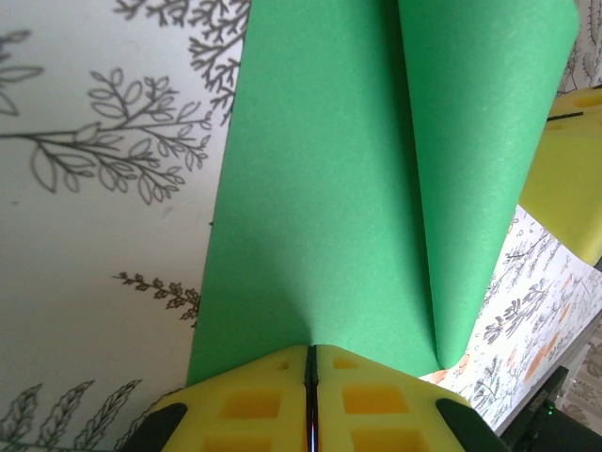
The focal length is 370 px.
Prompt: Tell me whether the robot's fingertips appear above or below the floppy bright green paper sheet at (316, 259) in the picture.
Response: below

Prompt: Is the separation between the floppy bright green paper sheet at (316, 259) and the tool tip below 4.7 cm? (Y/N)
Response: Y

